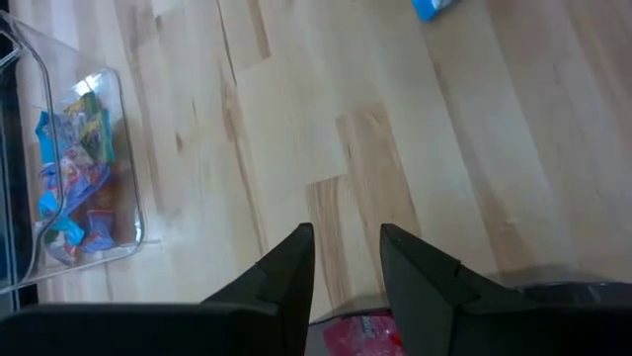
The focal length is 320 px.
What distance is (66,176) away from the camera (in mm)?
342

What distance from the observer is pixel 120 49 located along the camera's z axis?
1.259 ft

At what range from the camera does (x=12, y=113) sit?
44.9cm

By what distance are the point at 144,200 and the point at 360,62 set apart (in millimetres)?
273

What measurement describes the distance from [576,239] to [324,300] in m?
0.19

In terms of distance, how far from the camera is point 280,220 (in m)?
0.29

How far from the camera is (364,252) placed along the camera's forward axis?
260 millimetres

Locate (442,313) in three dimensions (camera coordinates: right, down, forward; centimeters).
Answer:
(2.5, 2.6, 6.3)

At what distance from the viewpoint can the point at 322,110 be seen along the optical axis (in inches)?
11.03

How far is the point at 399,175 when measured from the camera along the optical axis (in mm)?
253

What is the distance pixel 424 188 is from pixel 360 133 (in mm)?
68

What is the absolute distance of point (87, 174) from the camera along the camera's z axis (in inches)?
13.37

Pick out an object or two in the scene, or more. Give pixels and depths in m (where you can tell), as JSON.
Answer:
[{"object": "red wrapper", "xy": [357, 334], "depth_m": 0.211}, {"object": "clear plastic box", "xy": [126, 168]}]

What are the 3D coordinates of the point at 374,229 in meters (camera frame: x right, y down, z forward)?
(0.045, 0.039, 0.258)

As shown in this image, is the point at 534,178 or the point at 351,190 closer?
the point at 534,178

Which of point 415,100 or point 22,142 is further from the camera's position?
point 22,142

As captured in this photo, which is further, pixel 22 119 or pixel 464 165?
pixel 22 119

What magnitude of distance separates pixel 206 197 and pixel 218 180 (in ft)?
0.07
